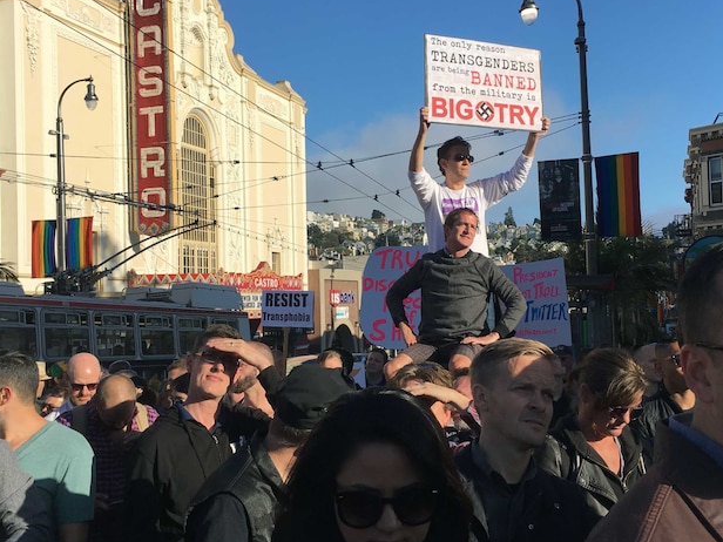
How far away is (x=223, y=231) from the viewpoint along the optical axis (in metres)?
42.9

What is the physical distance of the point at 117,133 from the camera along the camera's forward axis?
3609cm

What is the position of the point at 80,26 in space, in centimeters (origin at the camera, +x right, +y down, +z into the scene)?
(-1144, -997, 3351)

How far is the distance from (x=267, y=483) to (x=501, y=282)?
2745 millimetres

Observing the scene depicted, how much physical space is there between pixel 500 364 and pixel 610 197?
12232 millimetres

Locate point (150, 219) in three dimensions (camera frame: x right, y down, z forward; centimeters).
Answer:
(-910, -221, 3548)

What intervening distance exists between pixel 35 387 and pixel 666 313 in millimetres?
39928

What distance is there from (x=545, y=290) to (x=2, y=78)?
27.8 metres

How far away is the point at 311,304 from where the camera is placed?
15.4 meters

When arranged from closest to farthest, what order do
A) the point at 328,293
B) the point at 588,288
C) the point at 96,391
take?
the point at 96,391 < the point at 588,288 < the point at 328,293

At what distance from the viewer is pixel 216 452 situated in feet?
14.0

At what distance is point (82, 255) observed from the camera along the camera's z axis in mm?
28890

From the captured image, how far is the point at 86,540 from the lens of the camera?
3.85 m

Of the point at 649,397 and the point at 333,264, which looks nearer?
the point at 649,397

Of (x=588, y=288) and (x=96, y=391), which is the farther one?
(x=588, y=288)

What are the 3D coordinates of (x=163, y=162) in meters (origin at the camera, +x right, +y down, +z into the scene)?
(-8.65, -4.75, 35.90)

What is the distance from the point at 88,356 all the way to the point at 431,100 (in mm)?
4018

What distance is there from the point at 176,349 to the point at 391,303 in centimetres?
1844

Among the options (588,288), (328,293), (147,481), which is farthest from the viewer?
(328,293)

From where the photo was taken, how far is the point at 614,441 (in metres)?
3.95

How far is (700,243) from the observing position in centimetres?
886

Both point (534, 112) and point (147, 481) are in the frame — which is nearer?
point (147, 481)

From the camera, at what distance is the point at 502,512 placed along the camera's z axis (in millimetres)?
3013
